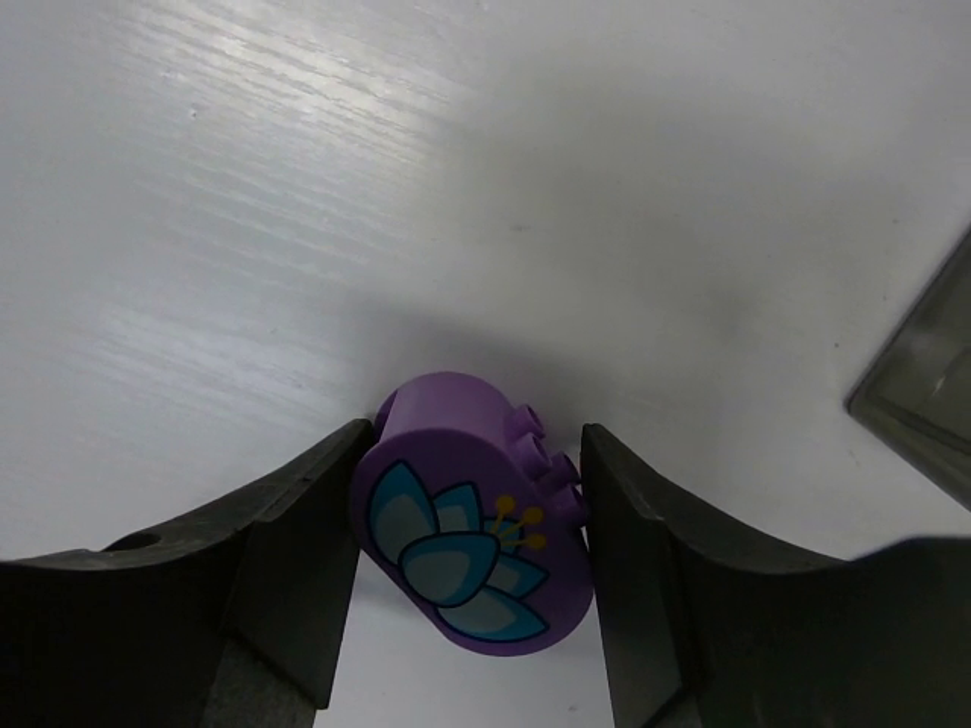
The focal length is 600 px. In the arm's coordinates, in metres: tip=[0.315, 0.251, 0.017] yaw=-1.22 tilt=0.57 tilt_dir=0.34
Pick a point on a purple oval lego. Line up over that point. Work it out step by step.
Purple oval lego: at (474, 551)
Spot straight below the gripper: (475, 436)
Gap right in the image ~ 0.002 m
Gap up in the image ~ -0.013 m
Image right, in the arm's axes = (cos(yaw), sin(yaw)) = (cos(-1.22), sin(-1.22)) = (0.344, -0.939)
Image up, in the arm's axes = (-sin(yaw), cos(yaw)) = (0.939, 0.344)
Move = gap right * image right + gap up * image up = 0.002 * (0.344, -0.939) + (-0.013) * (0.939, 0.344) = (-0.012, -0.006) m
Target = tip + move = (0.315, 0.251) + (-0.012, -0.006) = (0.303, 0.245) m
Distance to move = sqrt((-0.012)**2 + (-0.006)**2) = 0.013 m
Lined up to begin with (within 0.02 m)? 0.013 < 0.02, so yes
